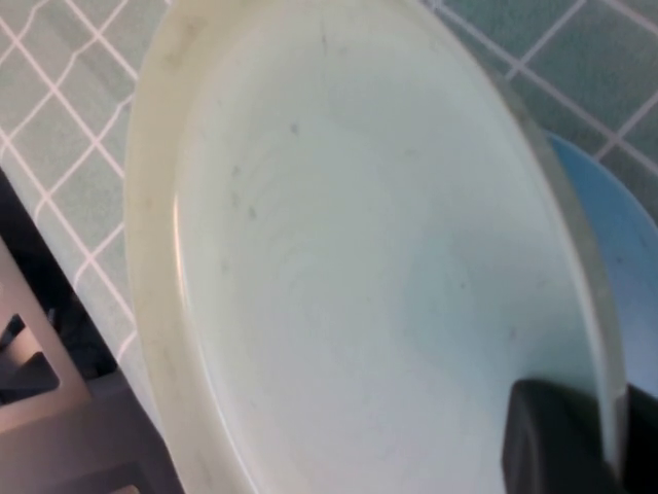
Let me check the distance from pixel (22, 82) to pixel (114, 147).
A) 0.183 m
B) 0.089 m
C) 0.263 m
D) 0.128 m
B
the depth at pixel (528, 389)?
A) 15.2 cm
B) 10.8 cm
B
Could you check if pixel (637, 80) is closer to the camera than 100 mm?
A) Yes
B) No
B
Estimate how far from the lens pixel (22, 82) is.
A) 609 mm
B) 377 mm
B
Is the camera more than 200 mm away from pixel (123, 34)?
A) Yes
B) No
A
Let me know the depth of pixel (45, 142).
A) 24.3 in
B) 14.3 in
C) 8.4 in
B
